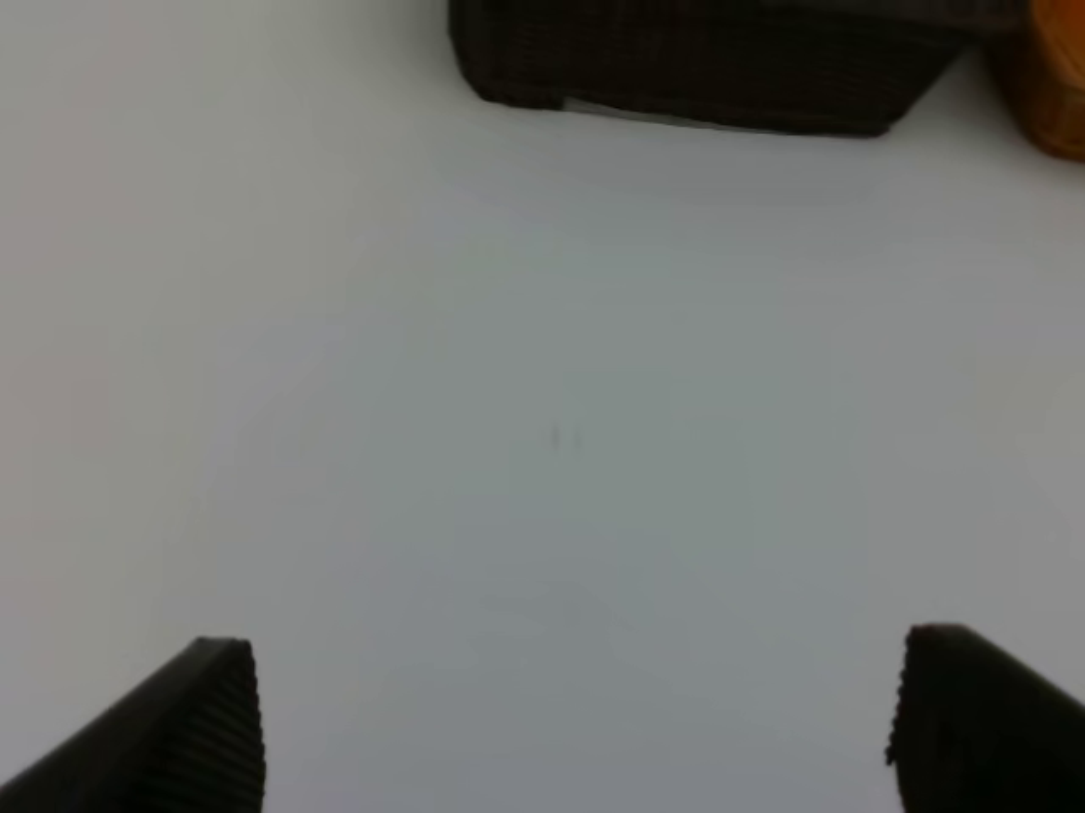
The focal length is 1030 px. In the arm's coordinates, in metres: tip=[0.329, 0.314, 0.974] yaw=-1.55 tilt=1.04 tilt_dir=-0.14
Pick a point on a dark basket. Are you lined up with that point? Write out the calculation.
Dark basket: at (712, 70)
Spot straight below the gripper: below the picture
Gap right in the picture ≈ 0.127 m
Gap up in the picture ≈ 0.378 m
Picture right, in the arm's axes = (cos(yaw), sin(yaw)) = (cos(-1.55), sin(-1.55)) = (0.021, -1.000)
Picture up, in the arm's axes = (-sin(yaw), cos(yaw)) = (1.000, 0.021)
Move = gap right × picture right + gap up × picture up = 0.127 × (0.021, -1.000) + 0.378 × (1.000, 0.021) = (0.381, -0.119) m
Goal = tip + move = (0.329, 0.314) + (0.381, -0.119) = (0.710, 0.195) m
Length of the move = √(0.381² + (-0.119)²) = 0.399 m
Lined up (within 0.02 m)? 0.399 ≥ 0.02, so no
